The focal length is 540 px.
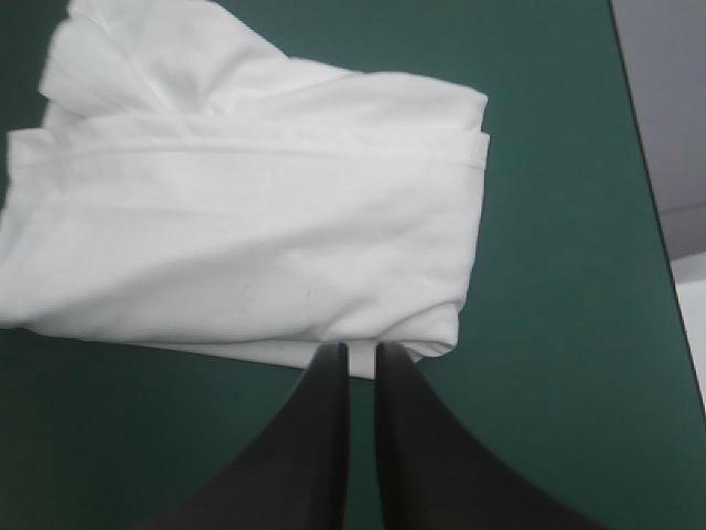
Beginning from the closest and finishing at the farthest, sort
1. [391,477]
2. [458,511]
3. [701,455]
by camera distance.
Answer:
1. [458,511]
2. [391,477]
3. [701,455]

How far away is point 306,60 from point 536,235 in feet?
0.557

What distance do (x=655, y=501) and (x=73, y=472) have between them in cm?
32.8

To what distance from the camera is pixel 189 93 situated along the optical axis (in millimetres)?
309

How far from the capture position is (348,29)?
33.6 cm

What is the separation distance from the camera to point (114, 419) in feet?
1.054

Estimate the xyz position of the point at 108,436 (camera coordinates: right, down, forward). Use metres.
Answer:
(-0.142, 0.115, 0.321)

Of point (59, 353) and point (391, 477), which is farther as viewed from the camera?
point (59, 353)

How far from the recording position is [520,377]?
0.309 meters

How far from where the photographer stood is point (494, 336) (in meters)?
0.311

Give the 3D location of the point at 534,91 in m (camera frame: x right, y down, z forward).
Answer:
(0.109, -0.088, 0.327)

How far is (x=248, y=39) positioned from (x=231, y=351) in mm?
180

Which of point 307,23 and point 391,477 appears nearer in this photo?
point 391,477

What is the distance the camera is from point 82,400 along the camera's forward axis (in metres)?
0.322

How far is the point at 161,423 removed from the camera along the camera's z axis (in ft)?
1.065

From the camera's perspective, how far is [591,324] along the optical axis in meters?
0.311

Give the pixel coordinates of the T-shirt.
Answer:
[254, 211]

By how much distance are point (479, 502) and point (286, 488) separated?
0.023m
